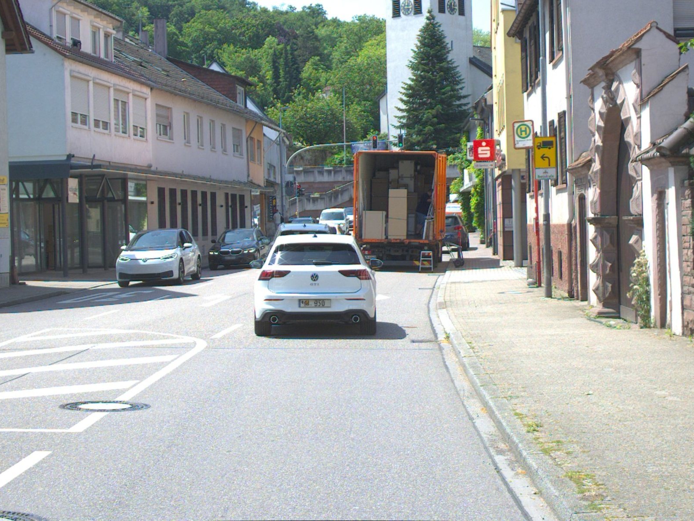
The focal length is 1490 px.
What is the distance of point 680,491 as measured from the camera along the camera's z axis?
8.15 meters

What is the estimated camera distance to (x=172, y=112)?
59.1 metres

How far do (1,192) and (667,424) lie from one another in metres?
31.5

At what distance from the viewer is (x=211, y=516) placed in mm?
7979

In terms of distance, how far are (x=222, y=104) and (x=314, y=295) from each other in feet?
152

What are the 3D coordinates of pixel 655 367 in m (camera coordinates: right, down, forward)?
(3.05, 1.06, 14.77)

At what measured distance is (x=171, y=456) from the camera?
10.1m

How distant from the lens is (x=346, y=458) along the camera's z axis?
10032 millimetres

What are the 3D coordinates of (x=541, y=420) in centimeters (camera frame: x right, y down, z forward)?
(147, 119, 1124)

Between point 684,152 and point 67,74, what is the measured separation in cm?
3160

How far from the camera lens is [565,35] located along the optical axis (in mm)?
31421

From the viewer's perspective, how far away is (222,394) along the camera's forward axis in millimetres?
13753

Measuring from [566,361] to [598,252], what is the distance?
1248 cm

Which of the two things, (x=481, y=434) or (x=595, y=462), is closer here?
(x=595, y=462)

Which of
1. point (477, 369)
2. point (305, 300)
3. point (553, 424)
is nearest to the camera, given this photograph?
point (553, 424)

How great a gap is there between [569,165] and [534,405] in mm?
16930

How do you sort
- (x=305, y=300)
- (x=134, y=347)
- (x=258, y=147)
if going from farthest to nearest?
(x=258, y=147) > (x=305, y=300) > (x=134, y=347)

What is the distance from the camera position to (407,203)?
159 ft

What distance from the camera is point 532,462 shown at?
31.2ft

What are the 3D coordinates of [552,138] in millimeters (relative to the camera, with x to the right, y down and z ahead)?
(4899, -2885, 35530)

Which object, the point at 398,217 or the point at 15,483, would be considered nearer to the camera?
the point at 15,483

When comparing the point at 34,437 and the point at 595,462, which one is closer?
the point at 595,462

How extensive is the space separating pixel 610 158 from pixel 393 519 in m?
18.2
